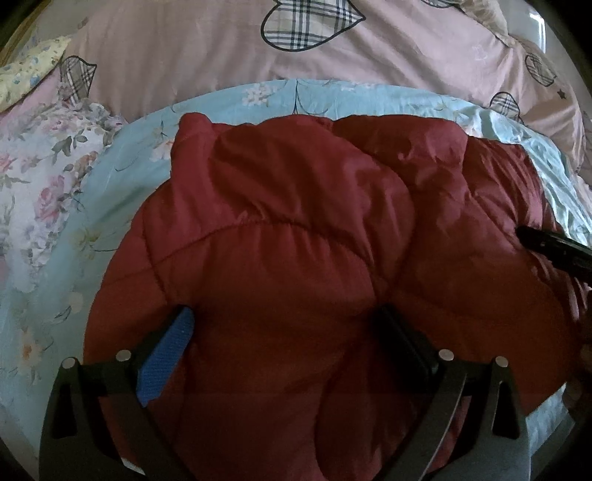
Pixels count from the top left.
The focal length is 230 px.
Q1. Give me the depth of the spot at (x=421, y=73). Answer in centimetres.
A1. 31.1 cm

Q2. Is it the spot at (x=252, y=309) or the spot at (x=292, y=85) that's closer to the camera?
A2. the spot at (x=252, y=309)

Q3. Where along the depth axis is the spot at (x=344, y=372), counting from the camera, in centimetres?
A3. 9.2 cm

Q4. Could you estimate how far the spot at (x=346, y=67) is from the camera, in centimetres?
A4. 33.1 cm

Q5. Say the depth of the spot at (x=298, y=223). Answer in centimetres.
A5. 12.3 cm

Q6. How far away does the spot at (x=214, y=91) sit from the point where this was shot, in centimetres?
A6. 36.5 cm

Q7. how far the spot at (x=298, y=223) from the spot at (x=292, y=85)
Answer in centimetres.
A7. 34.9 cm

